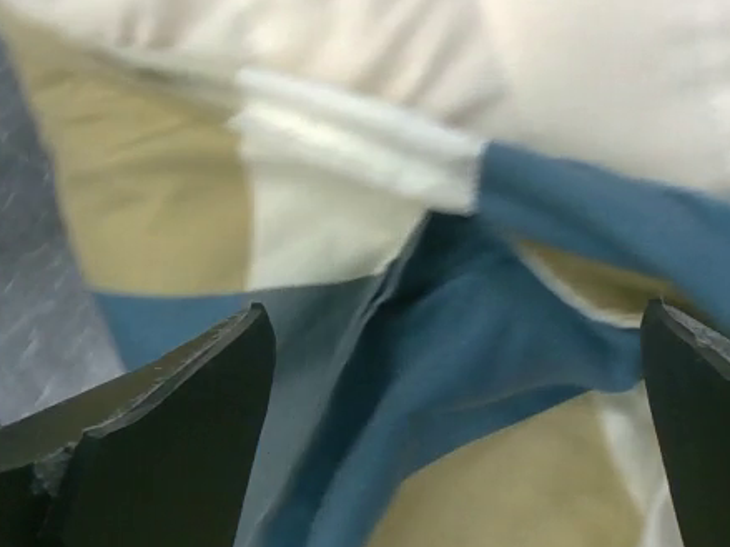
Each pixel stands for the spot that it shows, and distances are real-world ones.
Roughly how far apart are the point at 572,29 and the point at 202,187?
0.388ft

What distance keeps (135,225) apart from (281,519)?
94 mm

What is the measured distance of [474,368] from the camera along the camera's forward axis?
0.643ft

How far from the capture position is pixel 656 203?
170 millimetres

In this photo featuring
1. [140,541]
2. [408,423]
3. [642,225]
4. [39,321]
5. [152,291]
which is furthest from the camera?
[39,321]

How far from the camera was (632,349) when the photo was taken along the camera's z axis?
0.197 meters

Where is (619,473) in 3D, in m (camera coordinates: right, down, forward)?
(0.088, 0.069, 0.241)

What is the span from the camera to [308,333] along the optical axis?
215 mm

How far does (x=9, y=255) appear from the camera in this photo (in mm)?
416

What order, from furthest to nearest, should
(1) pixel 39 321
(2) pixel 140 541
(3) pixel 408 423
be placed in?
(1) pixel 39 321 > (3) pixel 408 423 > (2) pixel 140 541

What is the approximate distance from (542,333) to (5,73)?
1.240ft

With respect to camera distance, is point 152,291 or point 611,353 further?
point 152,291

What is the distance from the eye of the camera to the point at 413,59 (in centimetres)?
20.4

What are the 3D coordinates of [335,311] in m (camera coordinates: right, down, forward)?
(-0.008, 0.011, 0.213)

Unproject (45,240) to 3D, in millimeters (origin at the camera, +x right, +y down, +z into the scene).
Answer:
(-171, -19, 417)

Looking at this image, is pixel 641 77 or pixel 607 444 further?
pixel 607 444

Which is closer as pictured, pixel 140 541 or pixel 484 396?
pixel 140 541

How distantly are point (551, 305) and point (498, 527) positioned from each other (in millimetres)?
89

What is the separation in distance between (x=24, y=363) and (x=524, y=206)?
0.315 m

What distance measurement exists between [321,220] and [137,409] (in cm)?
12.0

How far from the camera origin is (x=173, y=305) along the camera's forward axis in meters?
0.223

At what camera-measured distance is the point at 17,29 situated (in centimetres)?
20.9

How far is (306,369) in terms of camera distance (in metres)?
0.212
